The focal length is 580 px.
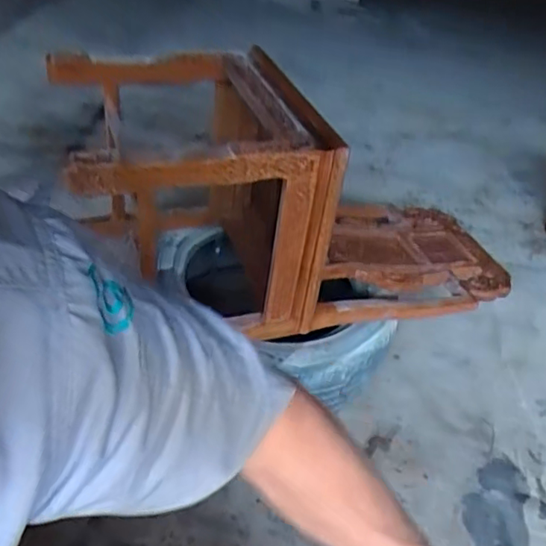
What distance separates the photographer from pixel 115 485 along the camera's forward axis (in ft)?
0.993

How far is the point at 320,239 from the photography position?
1006mm

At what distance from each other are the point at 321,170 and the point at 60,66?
55.5 centimetres

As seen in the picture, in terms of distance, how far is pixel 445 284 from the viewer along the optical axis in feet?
4.430

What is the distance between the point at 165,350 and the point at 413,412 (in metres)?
1.069

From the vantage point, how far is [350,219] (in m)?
1.435

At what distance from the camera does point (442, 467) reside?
1.177 m

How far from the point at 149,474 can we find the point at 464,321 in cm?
136.7

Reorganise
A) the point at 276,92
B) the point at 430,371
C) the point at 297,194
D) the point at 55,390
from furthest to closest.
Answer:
the point at 430,371 → the point at 276,92 → the point at 297,194 → the point at 55,390

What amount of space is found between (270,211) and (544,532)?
84.0 cm

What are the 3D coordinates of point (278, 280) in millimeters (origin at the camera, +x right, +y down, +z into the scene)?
(10, 13, 1076)

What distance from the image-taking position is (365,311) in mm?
1166

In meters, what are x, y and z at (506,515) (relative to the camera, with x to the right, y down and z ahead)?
(0.456, 0.473, 1.122)

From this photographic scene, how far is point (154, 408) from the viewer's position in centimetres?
30.3

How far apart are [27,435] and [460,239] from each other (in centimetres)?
135.4

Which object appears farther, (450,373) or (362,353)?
(450,373)

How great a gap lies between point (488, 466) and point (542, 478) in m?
0.114

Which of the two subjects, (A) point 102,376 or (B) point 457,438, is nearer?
(A) point 102,376

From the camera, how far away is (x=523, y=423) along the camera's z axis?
1.328 metres

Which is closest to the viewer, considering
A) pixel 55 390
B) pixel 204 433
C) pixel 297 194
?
pixel 55 390

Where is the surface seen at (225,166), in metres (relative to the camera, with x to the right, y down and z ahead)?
(-0.070, -0.157, 0.852)

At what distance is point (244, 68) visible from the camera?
1155 mm

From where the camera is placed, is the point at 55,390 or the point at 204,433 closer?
the point at 55,390
